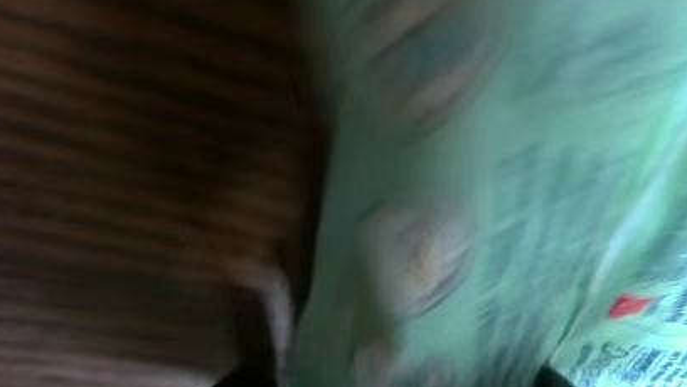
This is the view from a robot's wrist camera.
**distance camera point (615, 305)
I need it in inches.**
3.6 inches

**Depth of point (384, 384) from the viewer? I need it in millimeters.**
88 millimeters

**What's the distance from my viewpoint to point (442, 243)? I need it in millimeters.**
80 millimeters

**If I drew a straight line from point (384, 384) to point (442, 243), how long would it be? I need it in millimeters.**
26 millimeters

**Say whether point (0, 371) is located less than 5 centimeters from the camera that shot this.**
No

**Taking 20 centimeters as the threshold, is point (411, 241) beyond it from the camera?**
No

